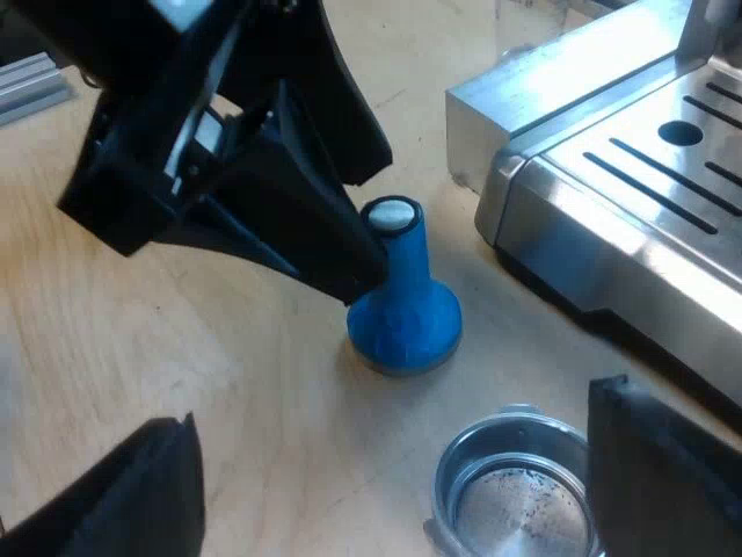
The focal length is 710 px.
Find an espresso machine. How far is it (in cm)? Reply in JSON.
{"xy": [626, 199], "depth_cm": 28.2}
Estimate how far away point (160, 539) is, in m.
0.098
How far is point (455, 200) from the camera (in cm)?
38.1
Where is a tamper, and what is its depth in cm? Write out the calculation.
Position in the image: (404, 302)
Edge pixels: (404, 196), (404, 375)
Size in pixels = 375 - 196 = 179 px
Physical size ≈ 7.6 cm
Distance from the camera = focal length · physical size / size in pixels = 710 · 7.6 / 179 = 30.1 cm
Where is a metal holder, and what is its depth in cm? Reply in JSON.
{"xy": [516, 487], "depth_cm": 24.4}
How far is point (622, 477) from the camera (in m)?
0.098
